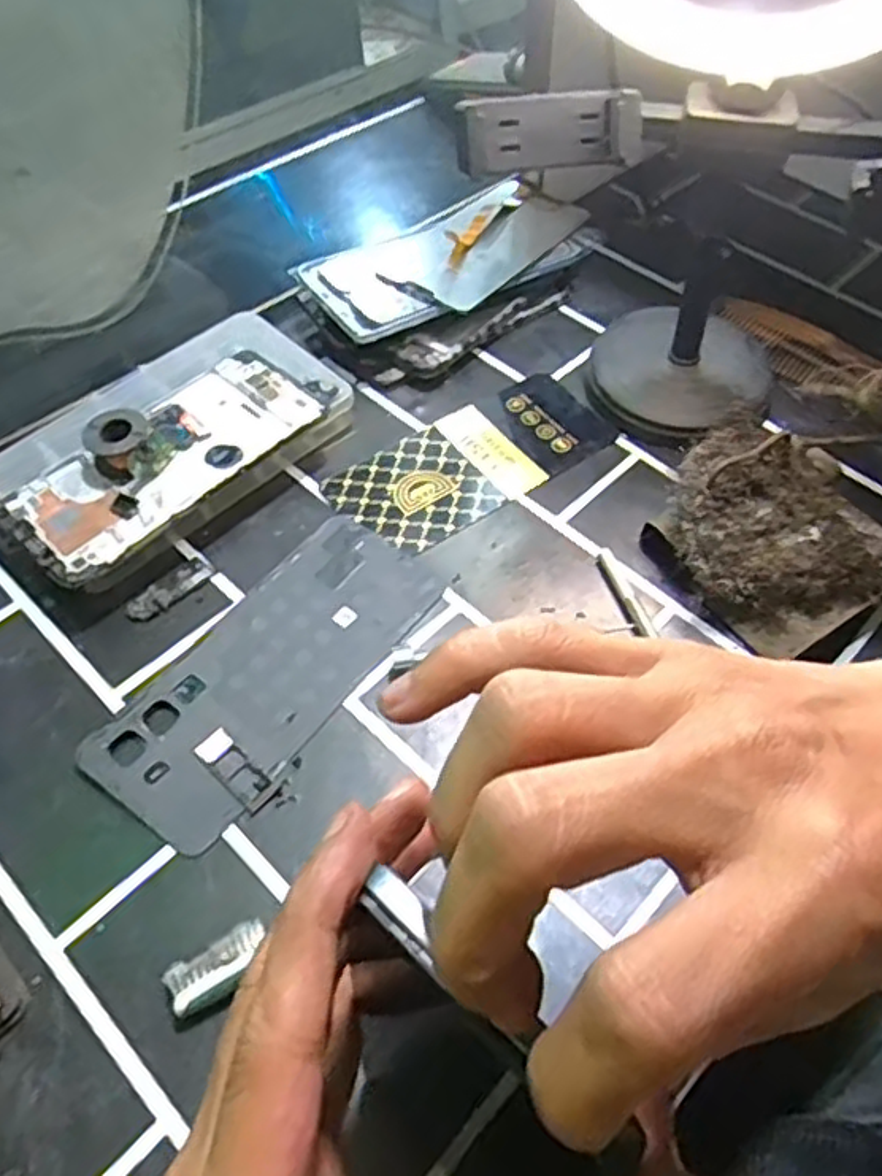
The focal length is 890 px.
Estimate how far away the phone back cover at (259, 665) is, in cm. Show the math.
Edges: (134, 818), (420, 558)
Physical span ≈ 17.4 cm
Span in the image = sqrt((420 - 134)^2 + (818 - 558)^2) = 387 px
Distance from the camera = focal length * physical span / span in the image = 890 * 17.4 / 387 = 40.0 cm
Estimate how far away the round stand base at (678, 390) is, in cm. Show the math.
Edges: (587, 372), (771, 373)
Physical span ≈ 10.8 cm
Span in the image = sqrt((771 - 587)^2 + (373 - 372)^2) = 184 px
Distance from the camera = focal length * physical span / span in the image = 890 * 10.8 / 184 = 52.2 cm
